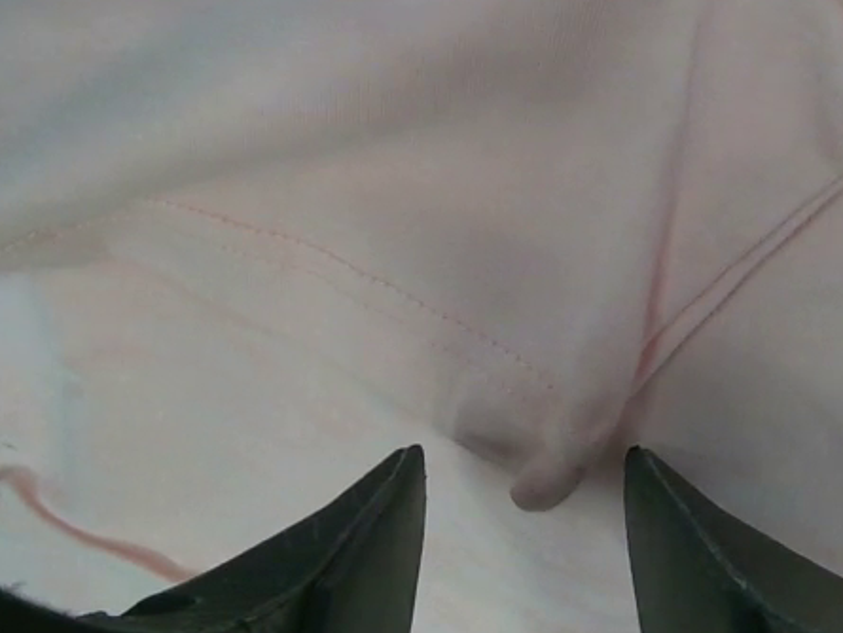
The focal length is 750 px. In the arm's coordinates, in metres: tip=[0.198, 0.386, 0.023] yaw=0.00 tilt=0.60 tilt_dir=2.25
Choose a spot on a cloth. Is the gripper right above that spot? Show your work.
Cloth: at (290, 196)
Going straight down, the gripper lands at: (549, 436)
Offset right in the image: about -0.059 m
Offset up in the image: about 0.047 m
Image right, in the arm's axes = (cos(yaw), sin(yaw)) = (cos(0.00), sin(0.00)) = (1.000, 0.000)
Image up, in the arm's axes = (-sin(yaw), cos(yaw)) = (0.000, 1.000)
Move = offset right * image right + offset up * image up = -0.059 * (1.000, 0.000) + 0.047 * (0.000, 1.000) = (-0.059, 0.047) m
New position = tip + move = (0.198, 0.386) + (-0.059, 0.047) = (0.139, 0.433) m
Length of the move = sqrt((-0.059)^2 + 0.047^2) = 0.075 m
Lined up (within 0.02 m)? 0.075 >= 0.02, so no
